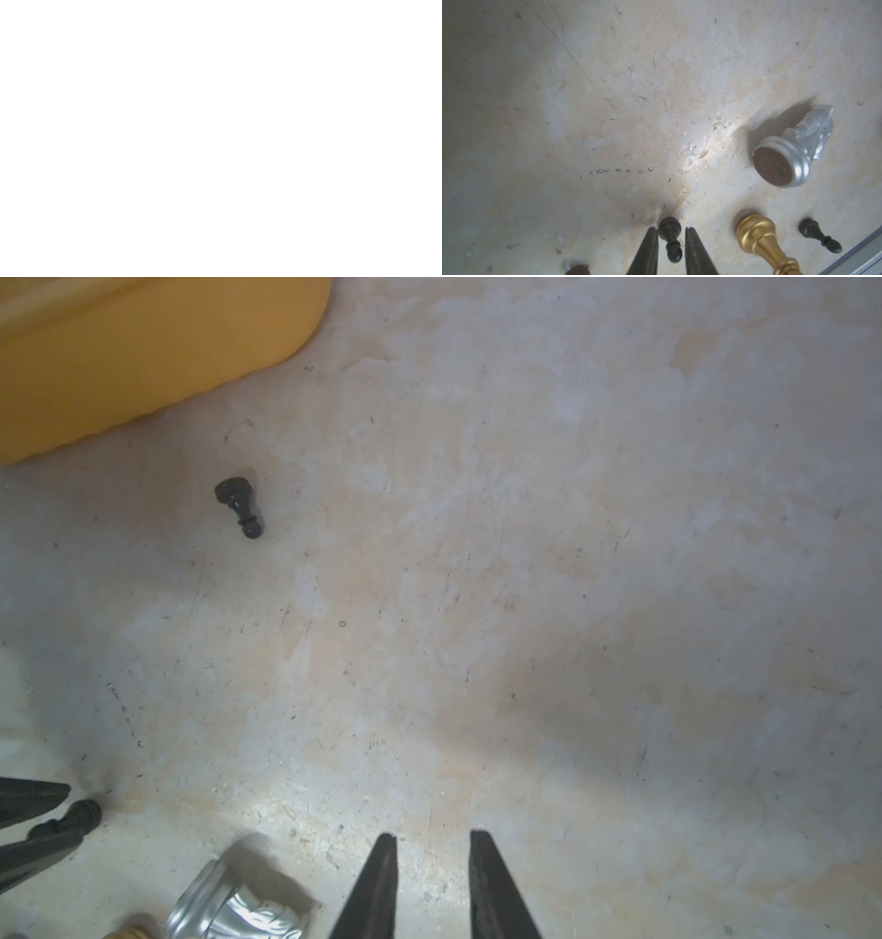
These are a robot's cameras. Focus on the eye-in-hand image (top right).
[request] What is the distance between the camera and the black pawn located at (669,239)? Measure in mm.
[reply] approximately 93 millimeters
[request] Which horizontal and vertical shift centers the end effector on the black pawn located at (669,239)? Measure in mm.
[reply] right by 2 millimeters; down by 2 millimeters
